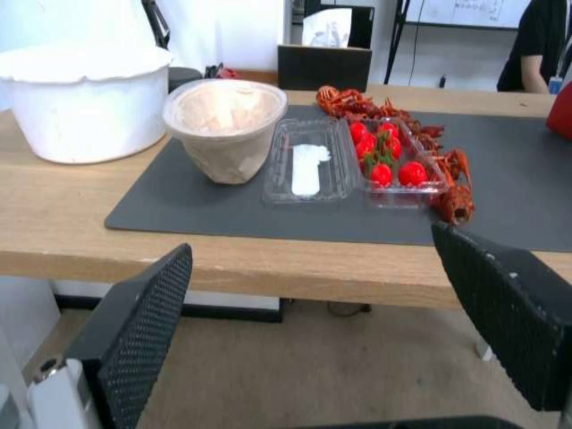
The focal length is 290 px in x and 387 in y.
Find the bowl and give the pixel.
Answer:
(226,127)

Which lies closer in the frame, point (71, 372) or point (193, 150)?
point (71, 372)

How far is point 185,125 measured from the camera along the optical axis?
34.8cm

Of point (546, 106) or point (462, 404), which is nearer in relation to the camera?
point (546, 106)

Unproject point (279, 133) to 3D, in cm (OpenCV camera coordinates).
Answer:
(-0.9, -10.2, 46.9)

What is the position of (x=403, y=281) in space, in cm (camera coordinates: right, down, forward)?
(10.2, 4.2, 24.9)

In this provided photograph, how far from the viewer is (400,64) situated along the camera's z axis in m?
2.750

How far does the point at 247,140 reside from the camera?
305mm

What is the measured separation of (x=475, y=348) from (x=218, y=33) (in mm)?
1278

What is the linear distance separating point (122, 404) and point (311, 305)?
124.8 centimetres

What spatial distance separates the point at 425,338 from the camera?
117.7 cm

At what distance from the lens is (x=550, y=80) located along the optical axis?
1.594 m

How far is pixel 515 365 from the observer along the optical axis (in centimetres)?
7.8

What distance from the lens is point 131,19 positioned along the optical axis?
78.1cm

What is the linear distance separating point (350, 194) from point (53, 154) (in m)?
0.386

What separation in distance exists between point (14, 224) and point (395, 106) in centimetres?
66.9

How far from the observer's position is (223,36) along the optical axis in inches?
29.93

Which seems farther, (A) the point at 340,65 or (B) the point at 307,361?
(B) the point at 307,361
